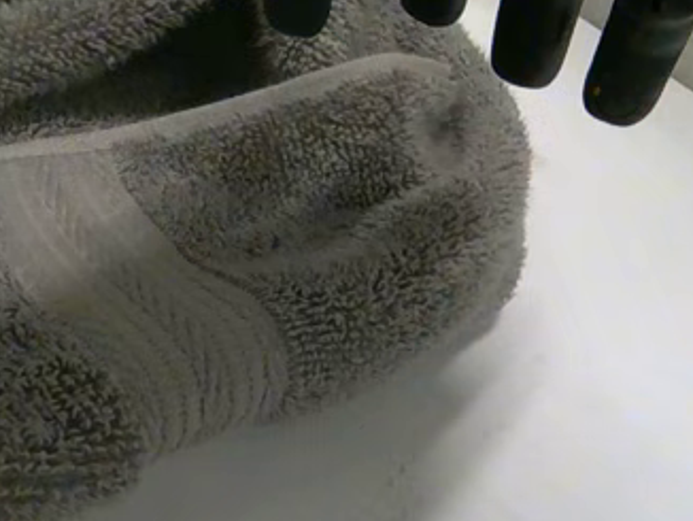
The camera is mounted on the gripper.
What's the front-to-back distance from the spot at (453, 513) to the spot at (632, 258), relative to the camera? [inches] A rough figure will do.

About 6 in further away.

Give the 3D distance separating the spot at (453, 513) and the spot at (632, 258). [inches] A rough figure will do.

7 in

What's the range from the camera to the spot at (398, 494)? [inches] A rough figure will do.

The spot at (398, 494) sits about 7 in away.

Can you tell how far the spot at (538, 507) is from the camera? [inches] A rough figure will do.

Close to 8 in.

